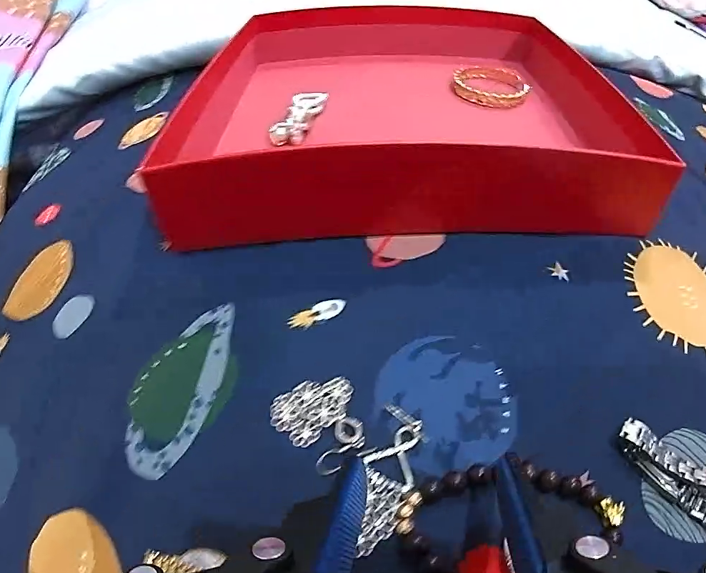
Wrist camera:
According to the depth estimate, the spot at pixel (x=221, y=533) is 12.0 cm from the camera.
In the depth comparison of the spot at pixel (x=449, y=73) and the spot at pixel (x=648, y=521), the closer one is the spot at pixel (x=648, y=521).
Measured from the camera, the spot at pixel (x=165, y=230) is 18.6 cm away.
